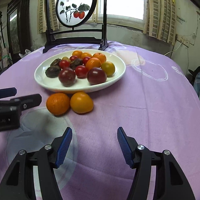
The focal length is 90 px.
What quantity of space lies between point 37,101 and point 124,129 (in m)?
0.145

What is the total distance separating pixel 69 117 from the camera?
16.1cm

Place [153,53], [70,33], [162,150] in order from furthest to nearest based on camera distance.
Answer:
1. [70,33]
2. [153,53]
3. [162,150]

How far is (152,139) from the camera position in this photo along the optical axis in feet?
0.446

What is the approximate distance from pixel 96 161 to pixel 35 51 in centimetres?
65.1

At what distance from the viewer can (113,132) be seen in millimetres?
148

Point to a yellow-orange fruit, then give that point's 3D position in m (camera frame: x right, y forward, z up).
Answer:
(81,102), at (-0.030, 0.154, -0.004)

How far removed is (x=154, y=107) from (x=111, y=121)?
0.104 meters

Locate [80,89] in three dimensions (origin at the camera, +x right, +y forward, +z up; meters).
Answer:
(-0.033, 0.161, 0.018)

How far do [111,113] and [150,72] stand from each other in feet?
0.719

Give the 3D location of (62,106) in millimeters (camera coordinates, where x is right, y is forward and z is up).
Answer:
(-63, 151, -10)

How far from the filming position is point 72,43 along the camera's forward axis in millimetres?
445

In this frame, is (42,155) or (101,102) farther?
(101,102)

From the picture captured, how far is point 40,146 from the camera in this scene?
0.387 feet

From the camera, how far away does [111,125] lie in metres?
0.156

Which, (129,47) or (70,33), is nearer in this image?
(129,47)

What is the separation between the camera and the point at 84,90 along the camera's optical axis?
16.5 centimetres

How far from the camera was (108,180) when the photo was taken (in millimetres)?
94
